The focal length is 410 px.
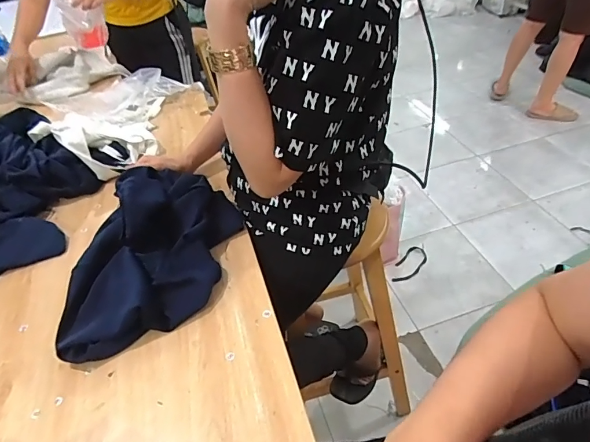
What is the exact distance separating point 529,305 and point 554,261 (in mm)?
1393

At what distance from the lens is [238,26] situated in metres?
0.427

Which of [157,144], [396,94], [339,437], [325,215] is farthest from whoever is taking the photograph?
[396,94]

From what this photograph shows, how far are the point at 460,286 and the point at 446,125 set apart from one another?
3.973 feet

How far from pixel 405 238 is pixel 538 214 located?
1.879 ft

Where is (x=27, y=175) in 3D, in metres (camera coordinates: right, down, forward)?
(-0.497, -0.086, 0.771)

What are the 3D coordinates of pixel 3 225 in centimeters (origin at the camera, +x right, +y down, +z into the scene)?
(-51.0, 0.7, 73.0)

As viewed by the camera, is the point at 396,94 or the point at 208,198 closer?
the point at 208,198

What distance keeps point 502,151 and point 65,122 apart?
1928 mm

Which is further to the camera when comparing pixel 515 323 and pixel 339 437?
pixel 339 437

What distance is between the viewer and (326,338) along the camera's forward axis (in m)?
0.897

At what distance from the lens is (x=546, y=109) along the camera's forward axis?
2187 millimetres

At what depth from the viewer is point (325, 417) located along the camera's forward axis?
1210 mm

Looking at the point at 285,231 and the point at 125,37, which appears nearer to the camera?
the point at 285,231

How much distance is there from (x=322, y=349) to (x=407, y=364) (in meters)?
0.565

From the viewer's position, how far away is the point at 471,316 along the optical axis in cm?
140.2

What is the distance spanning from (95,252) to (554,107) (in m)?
2.410

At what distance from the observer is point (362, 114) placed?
58.7 cm

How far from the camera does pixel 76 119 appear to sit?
0.859 meters

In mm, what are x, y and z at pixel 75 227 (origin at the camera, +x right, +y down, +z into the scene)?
(-401, 12, 759)

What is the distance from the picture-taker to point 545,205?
175.0cm

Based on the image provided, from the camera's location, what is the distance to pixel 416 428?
0.825 ft

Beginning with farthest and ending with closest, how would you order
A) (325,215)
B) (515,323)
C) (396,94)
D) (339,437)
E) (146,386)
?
(396,94), (339,437), (325,215), (146,386), (515,323)
